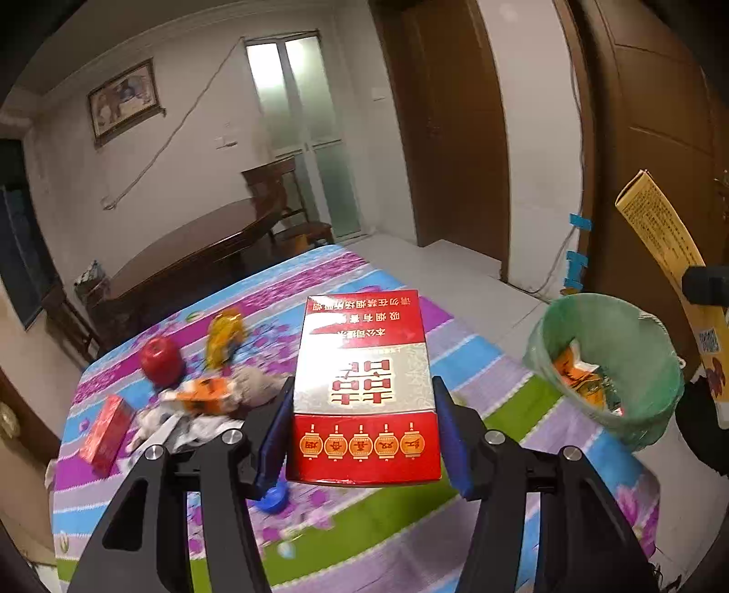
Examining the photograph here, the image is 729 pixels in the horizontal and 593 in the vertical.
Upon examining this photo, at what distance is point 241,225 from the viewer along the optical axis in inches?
40.79

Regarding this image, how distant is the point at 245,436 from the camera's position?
6.9 centimetres

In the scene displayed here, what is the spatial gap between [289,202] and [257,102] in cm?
87.8

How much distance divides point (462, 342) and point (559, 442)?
0.545ft

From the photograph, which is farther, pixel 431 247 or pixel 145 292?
pixel 431 247

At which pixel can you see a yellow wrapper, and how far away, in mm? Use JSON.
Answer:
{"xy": [223, 338], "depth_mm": 360}

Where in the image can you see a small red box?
(108,433)

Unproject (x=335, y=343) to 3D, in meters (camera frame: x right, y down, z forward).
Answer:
(-0.011, 0.013, 0.109)

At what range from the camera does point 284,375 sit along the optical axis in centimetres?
32.7

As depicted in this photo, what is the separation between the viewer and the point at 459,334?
32.9 centimetres

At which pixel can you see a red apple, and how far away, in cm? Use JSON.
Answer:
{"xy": [159, 361], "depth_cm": 31.8}

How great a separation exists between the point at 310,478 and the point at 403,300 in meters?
0.080

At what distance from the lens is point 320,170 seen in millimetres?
2125

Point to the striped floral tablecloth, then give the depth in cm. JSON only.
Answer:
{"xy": [386, 524], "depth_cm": 17.2}

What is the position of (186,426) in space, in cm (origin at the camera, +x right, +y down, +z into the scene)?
(-19.5, 12.7, 24.1)

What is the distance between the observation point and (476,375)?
0.902 ft

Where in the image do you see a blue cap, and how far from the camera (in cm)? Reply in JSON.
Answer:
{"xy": [273, 499], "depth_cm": 19.3}

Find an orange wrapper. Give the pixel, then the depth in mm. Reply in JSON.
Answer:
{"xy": [205, 394], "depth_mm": 245}

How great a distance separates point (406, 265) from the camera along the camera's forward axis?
1.919 metres

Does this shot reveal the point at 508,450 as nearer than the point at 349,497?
Yes

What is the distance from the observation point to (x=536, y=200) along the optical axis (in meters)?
1.086

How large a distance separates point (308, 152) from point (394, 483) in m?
2.396
